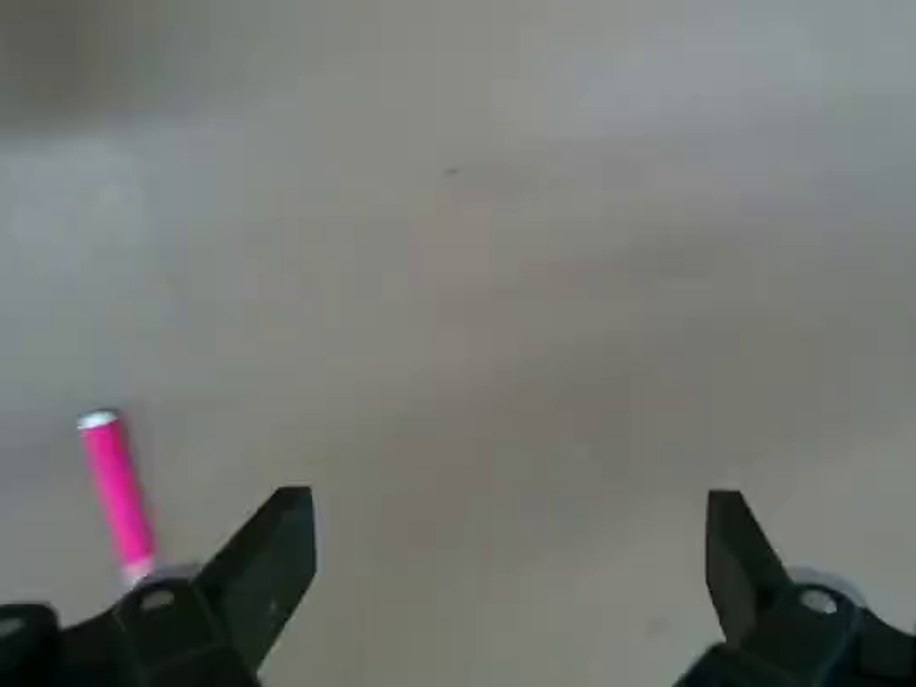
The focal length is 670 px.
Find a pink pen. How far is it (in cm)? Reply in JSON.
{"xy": [114, 489], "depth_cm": 40.7}
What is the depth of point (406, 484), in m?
0.467
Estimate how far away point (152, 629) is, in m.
0.090
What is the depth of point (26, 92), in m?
0.373
